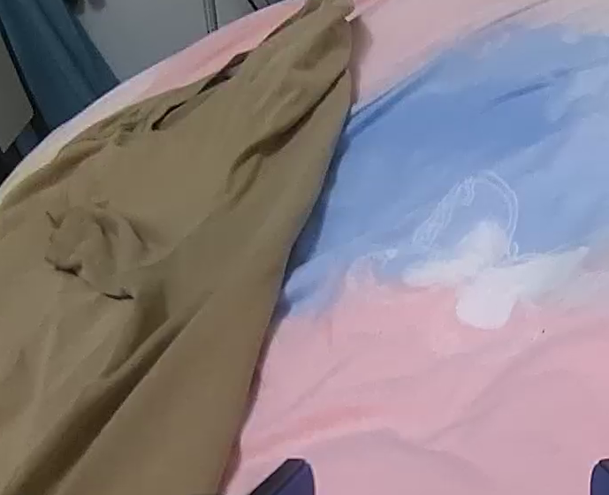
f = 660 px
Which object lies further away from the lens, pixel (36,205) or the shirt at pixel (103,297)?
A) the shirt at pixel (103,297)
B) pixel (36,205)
B

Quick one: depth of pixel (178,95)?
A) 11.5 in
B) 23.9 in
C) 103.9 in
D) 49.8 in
B

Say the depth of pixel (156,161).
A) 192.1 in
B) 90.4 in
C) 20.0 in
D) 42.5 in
C

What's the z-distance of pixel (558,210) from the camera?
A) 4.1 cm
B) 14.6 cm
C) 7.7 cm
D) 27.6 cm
D

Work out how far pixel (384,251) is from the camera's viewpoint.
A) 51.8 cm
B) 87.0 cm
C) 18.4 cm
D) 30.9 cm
D

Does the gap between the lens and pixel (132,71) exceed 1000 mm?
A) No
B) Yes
B

